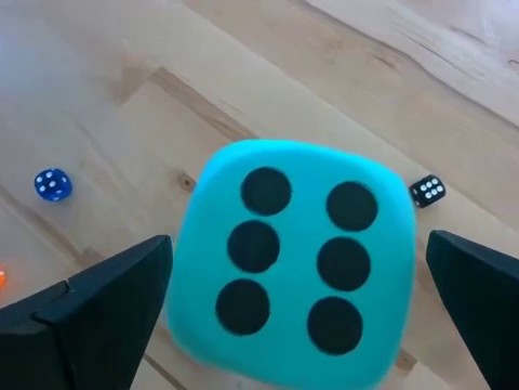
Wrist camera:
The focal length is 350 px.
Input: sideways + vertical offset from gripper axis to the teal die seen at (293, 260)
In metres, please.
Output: left: 0.005 m, down: 0.001 m
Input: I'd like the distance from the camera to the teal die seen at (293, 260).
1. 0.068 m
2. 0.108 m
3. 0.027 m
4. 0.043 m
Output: 2
